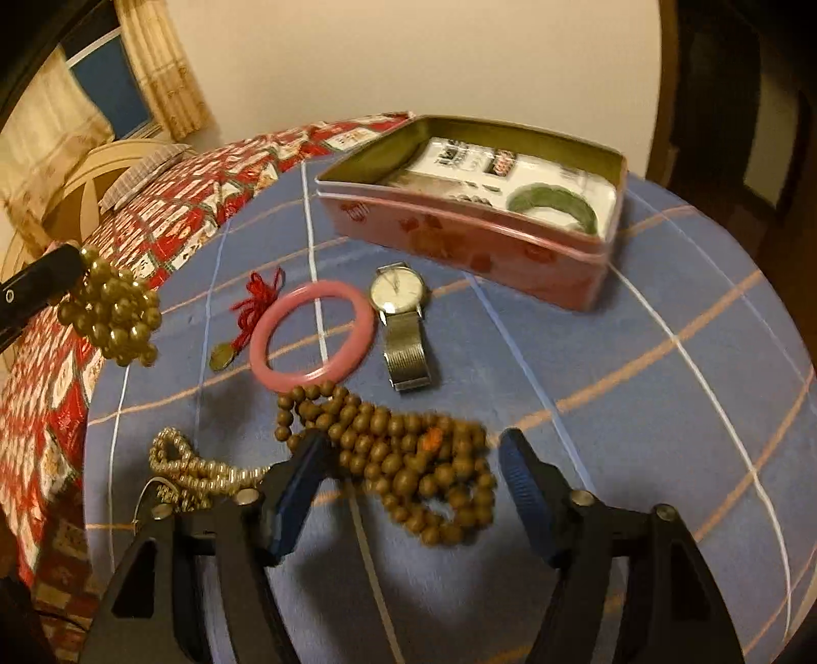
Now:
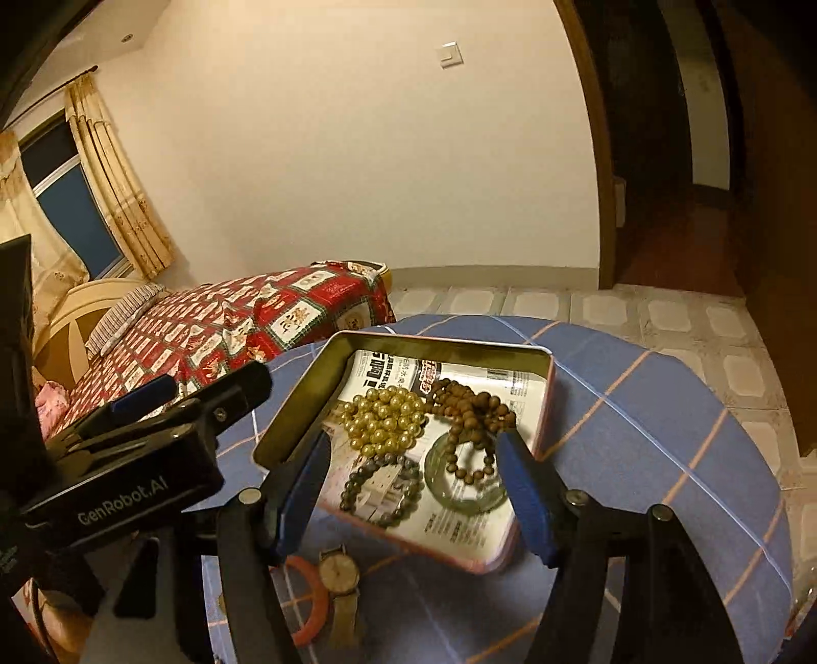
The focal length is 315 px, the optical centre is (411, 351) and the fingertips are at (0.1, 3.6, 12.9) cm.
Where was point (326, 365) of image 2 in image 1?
[396, 146]
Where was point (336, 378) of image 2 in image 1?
[407, 155]
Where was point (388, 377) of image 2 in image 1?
[462, 159]
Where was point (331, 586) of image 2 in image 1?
[383, 303]
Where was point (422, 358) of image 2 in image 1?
[498, 147]
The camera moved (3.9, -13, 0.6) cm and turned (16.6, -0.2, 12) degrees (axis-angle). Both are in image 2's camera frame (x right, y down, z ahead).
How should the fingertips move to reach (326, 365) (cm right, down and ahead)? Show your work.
In image 1: (396, 146)
Lens distortion: too large to triangulate
Estimated depth ≈ 28.7 cm
Right of the camera ≈ -8.0 cm
Down from the camera ≈ 1.3 cm
Offset = (right, down, depth) - fingertips = (-8.0, 1.3, 28.7) - (0.1, 3.6, 12.9) = (-8.1, -2.3, 15.8) cm
Between the fingers? no
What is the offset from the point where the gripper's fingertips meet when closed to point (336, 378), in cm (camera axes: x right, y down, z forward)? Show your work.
In image 1: (407, 155)
Lens distortion: too large to triangulate
Estimated depth ≈ 30.2 cm
Right of the camera ≈ -7.4 cm
Down from the camera ≈ 2.6 cm
Offset = (right, down, depth) - fingertips = (-7.4, 2.6, 30.2) - (0.1, 3.6, 12.9) = (-7.5, -1.0, 17.3) cm
Between the fingers? no
